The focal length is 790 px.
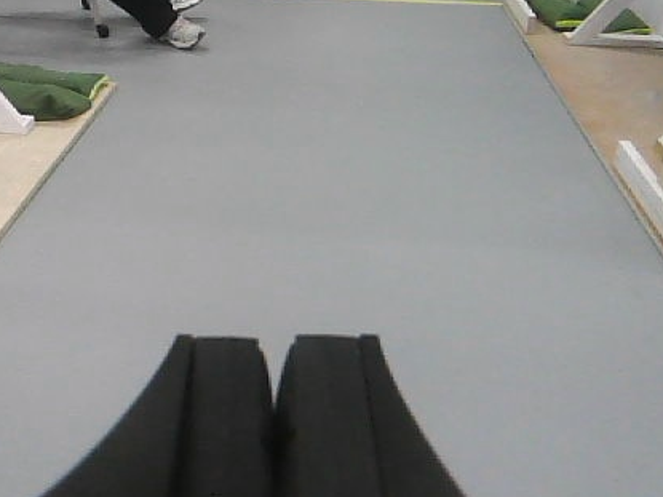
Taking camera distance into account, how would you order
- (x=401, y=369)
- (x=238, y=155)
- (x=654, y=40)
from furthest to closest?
1. (x=654, y=40)
2. (x=238, y=155)
3. (x=401, y=369)

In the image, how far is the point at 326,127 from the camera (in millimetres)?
2455

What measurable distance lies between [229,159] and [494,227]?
0.761 metres

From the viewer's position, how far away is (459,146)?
238.3 centimetres

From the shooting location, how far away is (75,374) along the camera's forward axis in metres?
1.421

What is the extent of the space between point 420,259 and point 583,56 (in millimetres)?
1710

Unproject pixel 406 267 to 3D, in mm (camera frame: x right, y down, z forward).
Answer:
(167, 42, 1794)

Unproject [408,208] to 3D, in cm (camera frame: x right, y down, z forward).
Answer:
(19.4, -10.2, 202.6)

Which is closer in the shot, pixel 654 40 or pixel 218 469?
pixel 218 469

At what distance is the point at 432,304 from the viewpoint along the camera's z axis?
167.8cm

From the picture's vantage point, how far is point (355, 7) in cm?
370.0

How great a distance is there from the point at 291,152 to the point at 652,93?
1.357 metres

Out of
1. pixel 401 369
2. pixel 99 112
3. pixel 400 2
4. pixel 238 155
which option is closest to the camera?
pixel 401 369

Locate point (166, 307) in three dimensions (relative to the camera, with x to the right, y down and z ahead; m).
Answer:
(-0.337, 0.121, 1.612)

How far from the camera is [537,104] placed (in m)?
2.708

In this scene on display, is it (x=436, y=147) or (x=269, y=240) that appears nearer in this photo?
(x=269, y=240)

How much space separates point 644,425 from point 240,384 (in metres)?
1.433

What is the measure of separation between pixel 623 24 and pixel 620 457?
97.71 inches

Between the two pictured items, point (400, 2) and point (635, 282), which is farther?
point (400, 2)

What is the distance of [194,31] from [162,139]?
905 millimetres

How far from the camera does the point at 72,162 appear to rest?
84.80 inches

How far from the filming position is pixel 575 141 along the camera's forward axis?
2450 mm

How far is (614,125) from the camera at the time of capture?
2.544 meters
